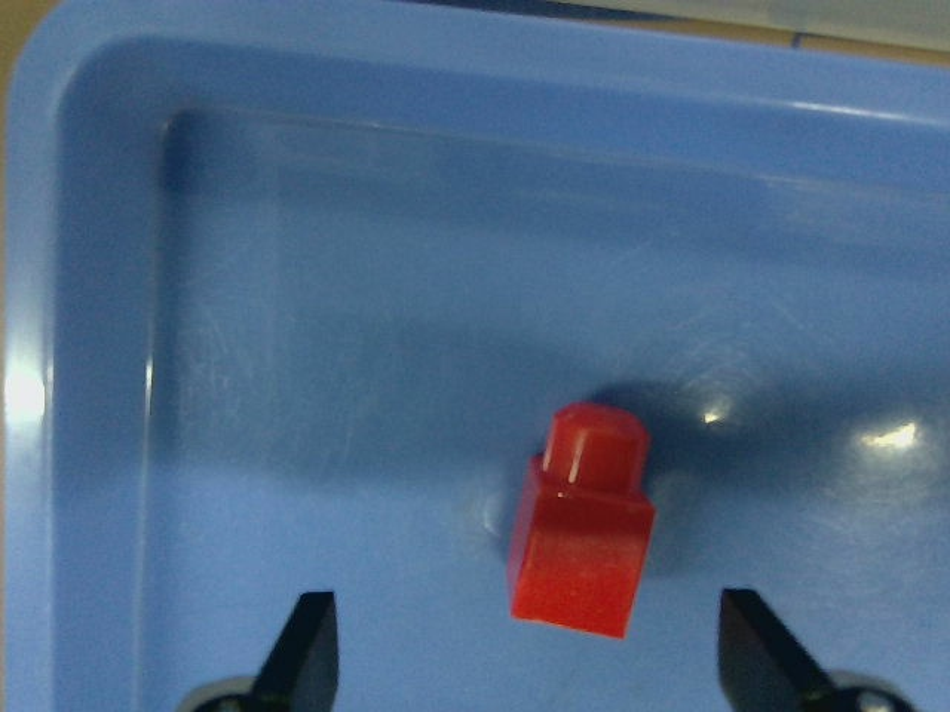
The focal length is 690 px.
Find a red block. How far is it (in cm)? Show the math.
Pixel: (581, 519)
Edge pixels: (563, 626), (607, 407)
Apparent size = √((607 - 563)² + (626 - 407)²) = 223 px
True size ≈ 6.0 cm
Distance = focal length × true size / apparent size = 690 × 6.0 / 223 = 18.6 cm
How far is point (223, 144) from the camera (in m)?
0.198
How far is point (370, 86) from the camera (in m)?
0.174
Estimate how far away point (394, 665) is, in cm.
22.3
